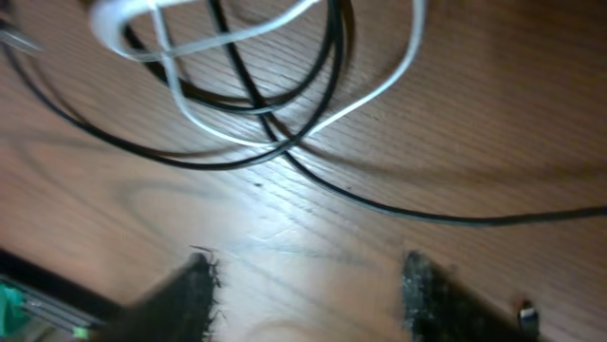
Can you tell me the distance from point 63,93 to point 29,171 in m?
0.098

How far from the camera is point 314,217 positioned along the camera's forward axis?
8.24 inches

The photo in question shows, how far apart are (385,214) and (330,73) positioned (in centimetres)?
9.2

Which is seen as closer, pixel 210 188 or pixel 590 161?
pixel 590 161

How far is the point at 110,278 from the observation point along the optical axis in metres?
0.309

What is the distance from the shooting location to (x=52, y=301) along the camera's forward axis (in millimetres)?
320

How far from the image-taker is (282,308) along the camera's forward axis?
0.867 ft

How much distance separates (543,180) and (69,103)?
30.0 cm

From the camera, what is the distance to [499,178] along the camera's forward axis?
0.545 feet

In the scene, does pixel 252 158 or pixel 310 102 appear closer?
pixel 310 102

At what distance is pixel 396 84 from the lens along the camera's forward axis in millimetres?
156

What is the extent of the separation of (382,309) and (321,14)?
20.9 cm

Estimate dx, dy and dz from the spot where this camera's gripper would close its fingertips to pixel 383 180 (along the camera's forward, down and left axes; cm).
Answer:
(8.9, -2.9, -5.0)

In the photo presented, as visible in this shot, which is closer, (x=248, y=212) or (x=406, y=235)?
(x=406, y=235)

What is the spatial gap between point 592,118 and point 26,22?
32.0 centimetres

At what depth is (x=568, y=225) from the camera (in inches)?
6.66

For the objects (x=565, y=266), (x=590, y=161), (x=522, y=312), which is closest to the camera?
(x=590, y=161)

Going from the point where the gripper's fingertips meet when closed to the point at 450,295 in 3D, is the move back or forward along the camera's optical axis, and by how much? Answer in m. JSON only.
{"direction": "back", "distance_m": 0.023}

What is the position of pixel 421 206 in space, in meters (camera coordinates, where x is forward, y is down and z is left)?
(0.186, 0.022, -0.073)

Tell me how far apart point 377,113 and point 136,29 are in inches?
5.75

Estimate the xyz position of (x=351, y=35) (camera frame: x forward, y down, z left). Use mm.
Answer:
(151, -66, -25)

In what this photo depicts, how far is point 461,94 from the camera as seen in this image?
0.151 metres

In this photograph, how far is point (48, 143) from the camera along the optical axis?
23.9 cm

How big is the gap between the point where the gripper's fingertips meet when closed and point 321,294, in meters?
0.163

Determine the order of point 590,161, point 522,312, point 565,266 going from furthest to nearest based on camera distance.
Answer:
point 522,312
point 565,266
point 590,161

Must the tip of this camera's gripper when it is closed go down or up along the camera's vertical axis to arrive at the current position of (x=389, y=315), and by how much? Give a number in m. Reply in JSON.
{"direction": "down", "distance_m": 0.078}

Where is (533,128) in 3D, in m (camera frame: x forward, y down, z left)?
(0.150, -0.020, -0.115)
